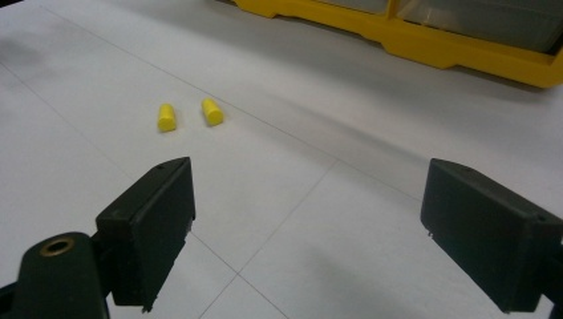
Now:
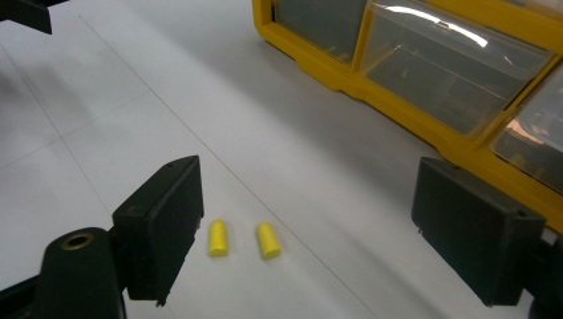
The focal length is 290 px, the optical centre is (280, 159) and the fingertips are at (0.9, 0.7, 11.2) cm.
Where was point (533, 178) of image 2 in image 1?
[441, 30]
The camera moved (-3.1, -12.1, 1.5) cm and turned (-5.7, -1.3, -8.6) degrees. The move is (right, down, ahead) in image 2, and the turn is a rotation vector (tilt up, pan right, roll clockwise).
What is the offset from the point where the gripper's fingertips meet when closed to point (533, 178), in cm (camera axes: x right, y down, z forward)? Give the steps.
Match in image 1: (441, 30)
Lens distortion: small
With the camera's turn undone = (441, 30) rotated by (5.7, 1.3, 8.6) degrees = (479, 20)
Disparity in y = 20 - 178 = -158 px
Pixels from centre = 20 - 159 = -139 px
Depth = (focal length * move down - pixels from centre * move ahead) / disparity = (290 * (-12.1) - (-139) * 1.5) / (-158) = (-3509 - (-208.5)) / (-158) = -3300.5 / (-158) = 20.9 cm
Right of the camera ≈ 18.4 cm
Down from the camera ≈ 1.4 cm
Offset = (right, down, depth) - fingertips = (18.4, 1.4, 20.9) - (0.9, 0.7, 11.2) = (17.5, 0.7, 9.7) cm
Between the fingers? no
